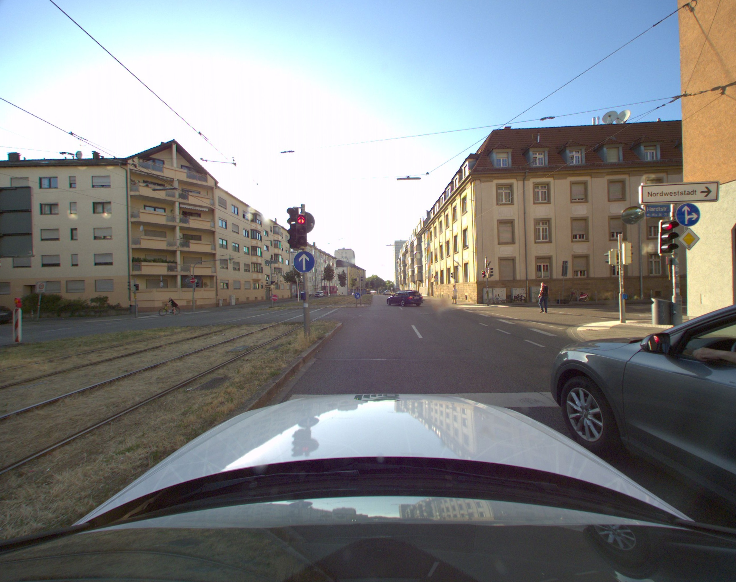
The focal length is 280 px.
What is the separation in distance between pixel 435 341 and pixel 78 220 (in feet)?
134

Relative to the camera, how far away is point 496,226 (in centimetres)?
2492

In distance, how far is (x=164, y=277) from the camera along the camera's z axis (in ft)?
105

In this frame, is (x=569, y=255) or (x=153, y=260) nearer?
(x=569, y=255)

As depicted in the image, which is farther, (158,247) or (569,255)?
(158,247)

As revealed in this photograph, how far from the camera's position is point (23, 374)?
5292 mm

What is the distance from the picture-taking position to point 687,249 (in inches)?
331

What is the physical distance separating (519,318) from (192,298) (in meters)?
33.8

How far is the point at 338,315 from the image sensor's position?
1678 cm

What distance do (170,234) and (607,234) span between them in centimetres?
4563

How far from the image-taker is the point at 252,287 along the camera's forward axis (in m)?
45.8

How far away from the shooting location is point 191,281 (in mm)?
27992

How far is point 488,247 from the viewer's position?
24.9 m

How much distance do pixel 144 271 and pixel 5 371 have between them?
29.1 metres

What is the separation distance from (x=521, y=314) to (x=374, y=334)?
380 inches

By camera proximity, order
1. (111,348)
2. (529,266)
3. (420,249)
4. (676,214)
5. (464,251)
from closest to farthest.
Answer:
1. (676,214)
2. (111,348)
3. (529,266)
4. (464,251)
5. (420,249)

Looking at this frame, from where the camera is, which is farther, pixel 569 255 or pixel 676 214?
pixel 569 255

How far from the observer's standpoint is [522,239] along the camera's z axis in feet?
81.4

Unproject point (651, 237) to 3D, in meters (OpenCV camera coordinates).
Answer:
(24.70, -4.52, 24.44)

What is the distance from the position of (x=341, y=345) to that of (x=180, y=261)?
34324 millimetres

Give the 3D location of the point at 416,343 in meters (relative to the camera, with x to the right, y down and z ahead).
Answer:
(1.21, 1.50, 7.65)

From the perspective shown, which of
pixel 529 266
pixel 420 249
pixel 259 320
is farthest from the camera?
pixel 420 249

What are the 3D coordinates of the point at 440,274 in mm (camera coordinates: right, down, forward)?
(9448, -2027, 38593)
